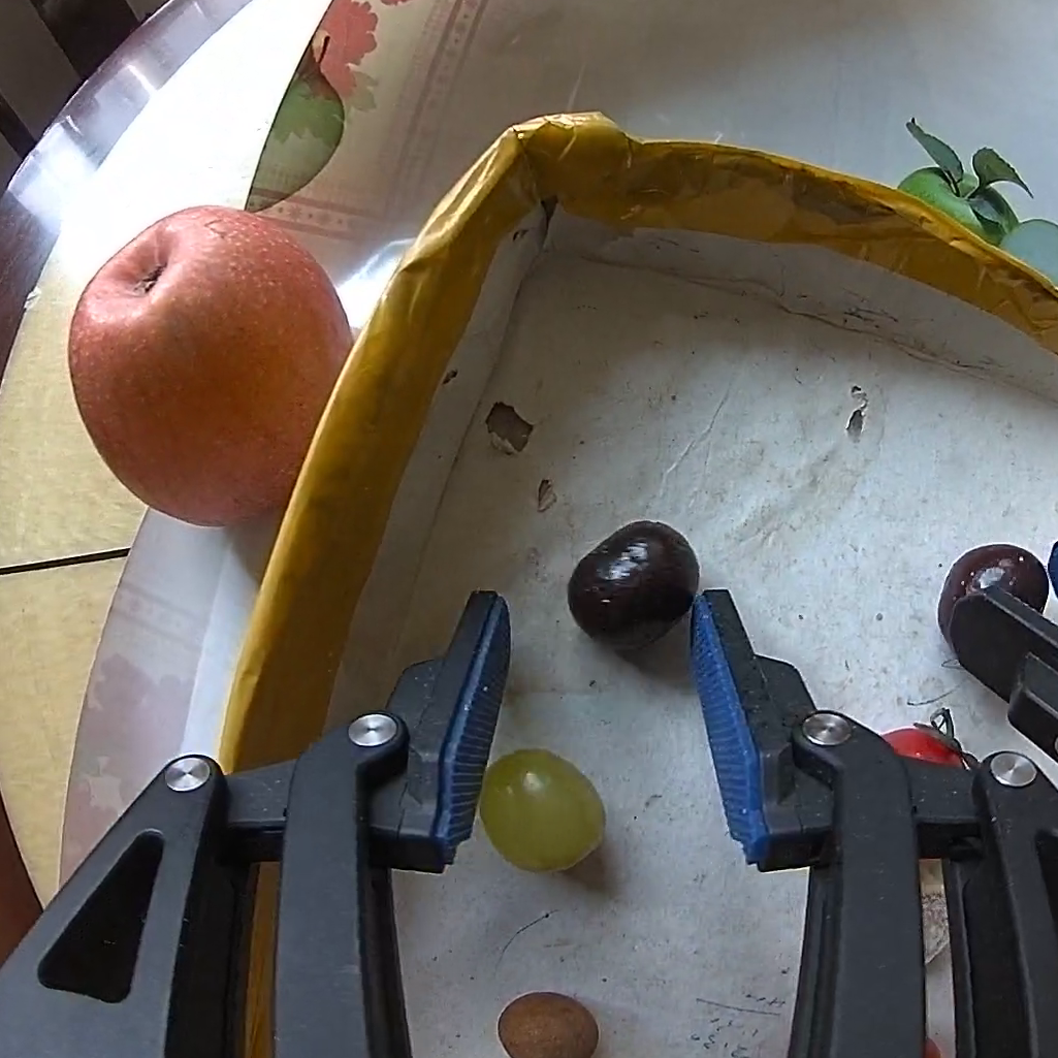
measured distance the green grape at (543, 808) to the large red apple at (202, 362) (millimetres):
106
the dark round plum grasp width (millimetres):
27
